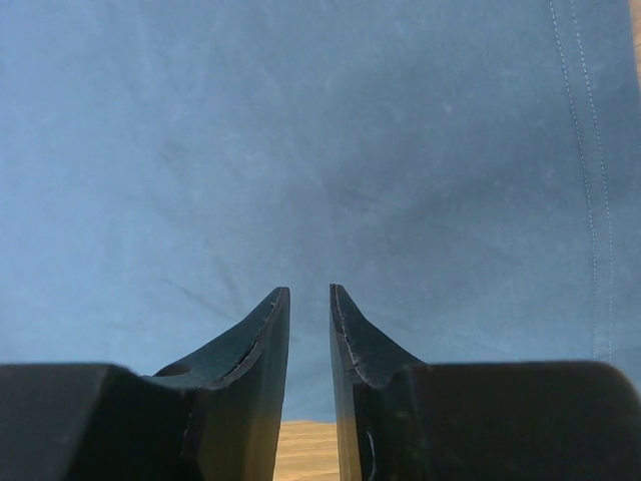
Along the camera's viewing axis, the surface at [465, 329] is 203mm out.
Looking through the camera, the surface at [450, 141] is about 166mm away.
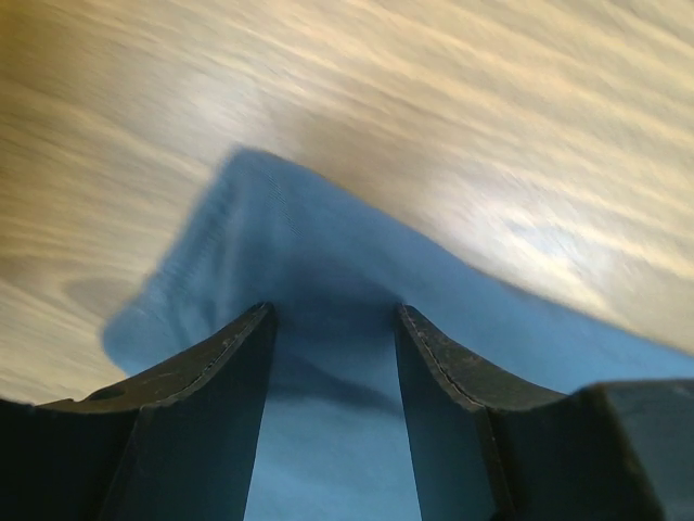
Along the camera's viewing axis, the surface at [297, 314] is 153mm out.
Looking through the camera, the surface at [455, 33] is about 133mm away.
